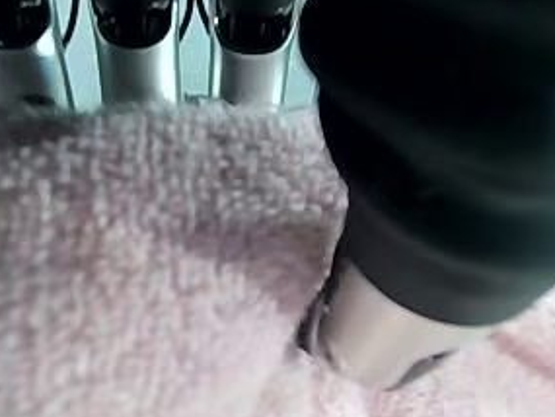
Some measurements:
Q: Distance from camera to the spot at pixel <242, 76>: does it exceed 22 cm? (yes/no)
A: no
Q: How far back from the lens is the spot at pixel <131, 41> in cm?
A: around 14.6 cm
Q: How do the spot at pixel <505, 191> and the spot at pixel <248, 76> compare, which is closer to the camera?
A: the spot at pixel <505, 191>
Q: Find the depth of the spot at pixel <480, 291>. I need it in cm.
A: around 8.2 cm
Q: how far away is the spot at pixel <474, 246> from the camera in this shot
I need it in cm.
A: around 7.3 cm
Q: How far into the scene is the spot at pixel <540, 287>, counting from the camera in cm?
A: around 7.9 cm
